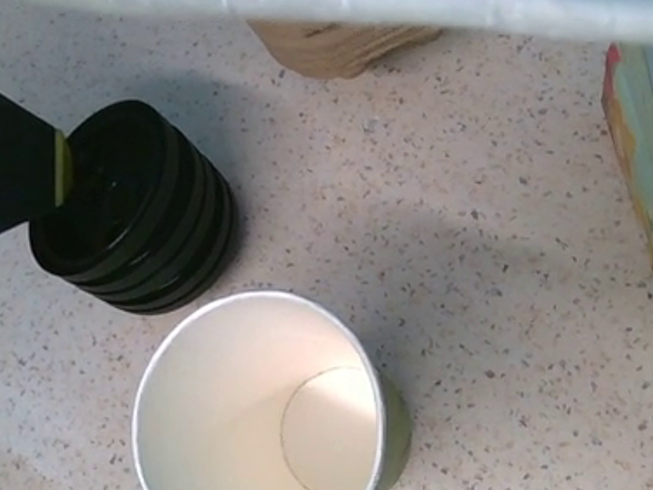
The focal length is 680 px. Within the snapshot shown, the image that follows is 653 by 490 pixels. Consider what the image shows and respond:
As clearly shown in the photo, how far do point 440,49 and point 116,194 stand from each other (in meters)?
0.177

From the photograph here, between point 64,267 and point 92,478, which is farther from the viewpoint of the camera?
point 92,478

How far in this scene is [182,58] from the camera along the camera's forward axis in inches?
15.99

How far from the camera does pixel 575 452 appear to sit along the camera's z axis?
280 millimetres

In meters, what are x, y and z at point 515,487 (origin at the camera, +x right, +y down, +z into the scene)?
(0.079, 0.102, 0.284)

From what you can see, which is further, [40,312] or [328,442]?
[40,312]

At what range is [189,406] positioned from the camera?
0.245 m

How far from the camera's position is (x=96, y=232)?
12.15 inches

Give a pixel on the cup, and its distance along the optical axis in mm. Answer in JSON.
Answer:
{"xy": [264, 431], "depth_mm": 306}

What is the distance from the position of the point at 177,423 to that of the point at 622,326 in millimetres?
187

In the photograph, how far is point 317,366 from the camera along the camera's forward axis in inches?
12.29

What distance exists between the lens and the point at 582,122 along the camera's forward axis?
1.046 feet

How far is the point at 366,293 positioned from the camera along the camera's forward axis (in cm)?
32.8

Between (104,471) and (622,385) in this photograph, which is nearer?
(622,385)

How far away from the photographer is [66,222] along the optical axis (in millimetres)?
315

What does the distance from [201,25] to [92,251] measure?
0.575ft

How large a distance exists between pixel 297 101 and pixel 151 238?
123mm

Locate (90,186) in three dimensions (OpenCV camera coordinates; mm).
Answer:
(-113, -28, 321)
